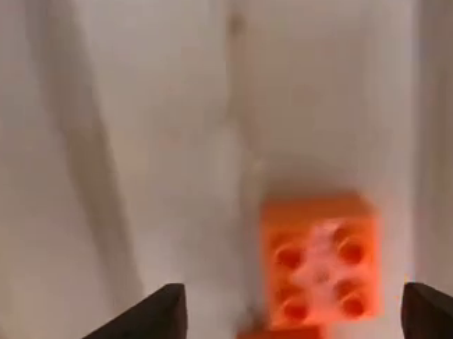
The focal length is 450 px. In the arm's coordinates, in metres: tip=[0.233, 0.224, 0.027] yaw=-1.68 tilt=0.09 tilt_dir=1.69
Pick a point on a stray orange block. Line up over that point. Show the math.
Stray orange block: at (318, 230)
Where the gripper would land: (300, 270)
Gap right in the picture ≈ 0.005 m
Gap up in the picture ≈ 0.011 m
Picture right, in the arm's axes = (cos(yaw), sin(yaw)) = (cos(-1.68), sin(-1.68)) = (-0.109, -0.994)
Picture up, in the arm's axes = (-sin(yaw), cos(yaw)) = (0.994, -0.109)
Move = gap right × picture right + gap up × picture up = 0.005 × (-0.109, -0.994) + 0.011 × (0.994, -0.109) = (0.010, -0.006) m
Goal = tip + move = (0.233, 0.224) + (0.010, -0.006) = (0.243, 0.218) m
Distance to move = √(0.010² + (-0.006)²) = 0.012 m
Already lined up (within 0.02 m)? 0.012 < 0.02, so yes
